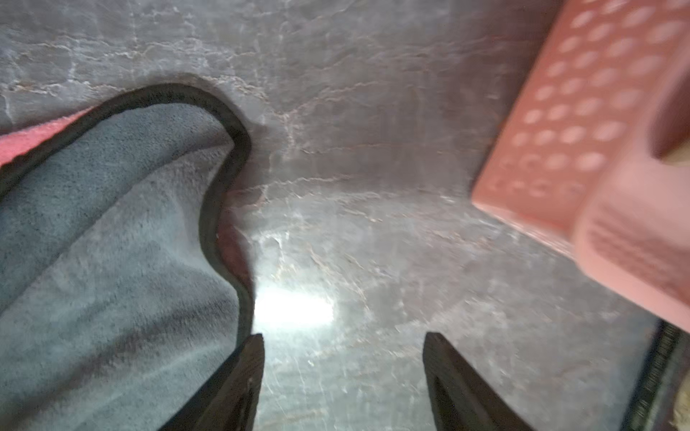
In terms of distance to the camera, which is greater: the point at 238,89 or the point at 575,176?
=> the point at 238,89
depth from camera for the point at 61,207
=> approximately 5.5 inches
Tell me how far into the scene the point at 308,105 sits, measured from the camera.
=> approximately 6.0 inches
